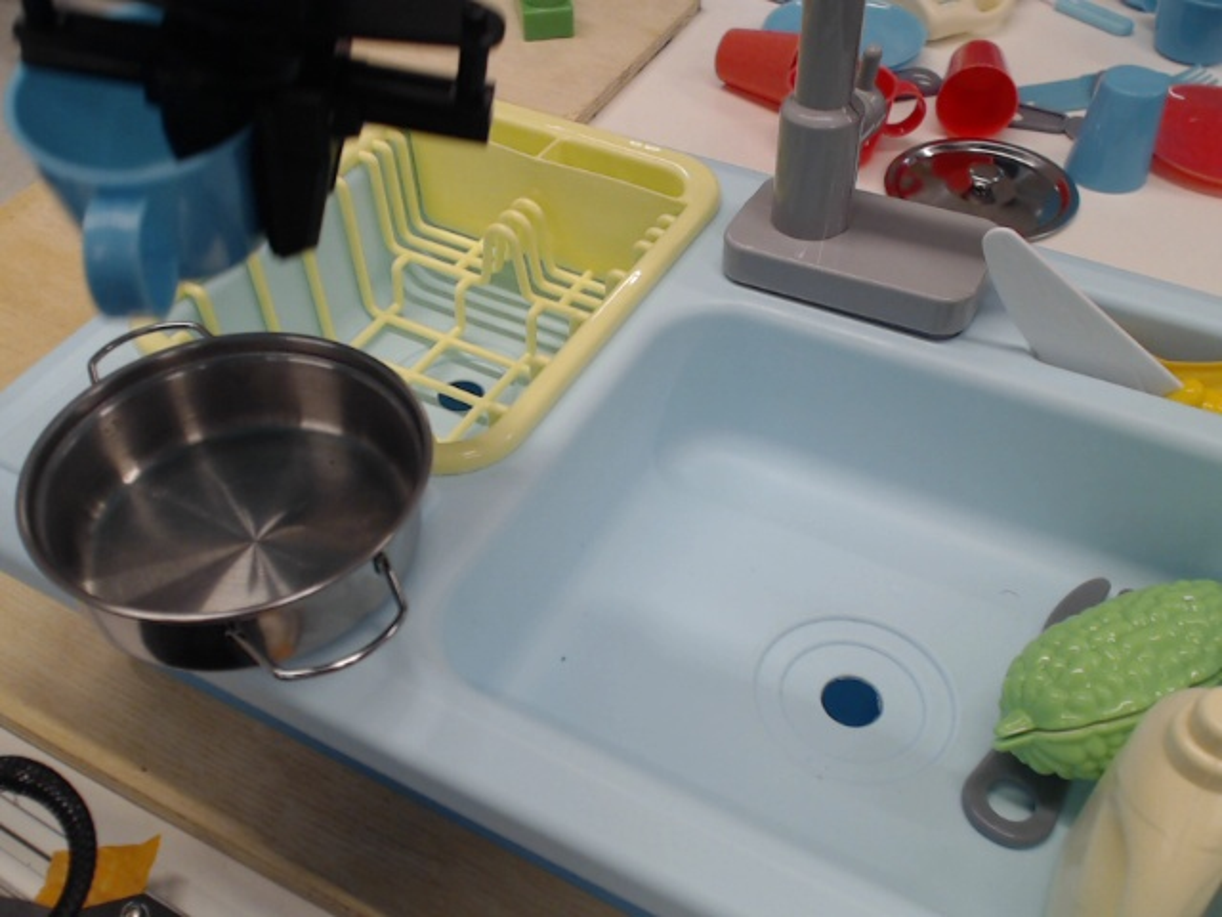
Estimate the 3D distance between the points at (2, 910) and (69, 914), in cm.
1.5
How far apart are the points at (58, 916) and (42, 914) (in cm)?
0.4
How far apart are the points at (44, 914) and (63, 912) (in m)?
0.004
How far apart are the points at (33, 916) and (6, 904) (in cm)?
0.7
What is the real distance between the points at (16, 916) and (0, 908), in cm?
0.4
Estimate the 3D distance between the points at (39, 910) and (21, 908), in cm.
0.4
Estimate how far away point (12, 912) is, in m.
0.257
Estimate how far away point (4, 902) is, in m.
0.258
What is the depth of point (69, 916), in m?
0.256
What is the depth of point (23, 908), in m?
0.257
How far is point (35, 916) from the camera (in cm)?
25.6
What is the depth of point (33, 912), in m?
0.257
